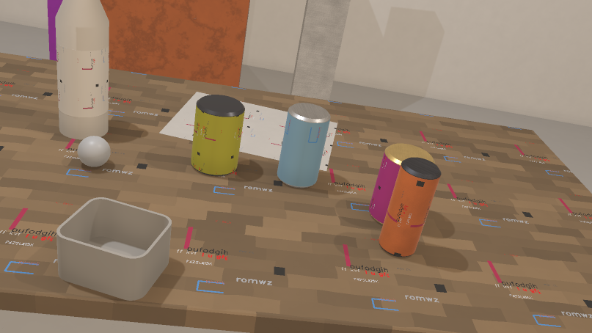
Input: How far is the bin at (x=116, y=236) from where the picture was taken?
Output: 27.3in.
Input: In this picture, how far from the camera is the can at (x=303, y=144)?
Output: 33.2in.
Input: Can you estimate how far the can at (x=303, y=144) is from the bin at (x=116, y=236)?
Output: 11.9in.
Input: How far off is pixel (x=193, y=271) from pixel (x=59, y=229)?
Output: 6.3in.
Input: What's the straight distance from pixel (x=301, y=166) over to pixel (x=81, y=279)?
Output: 14.5in.
Input: Pixel (x=227, y=48) is how far from the camera?
Output: 71.6in.
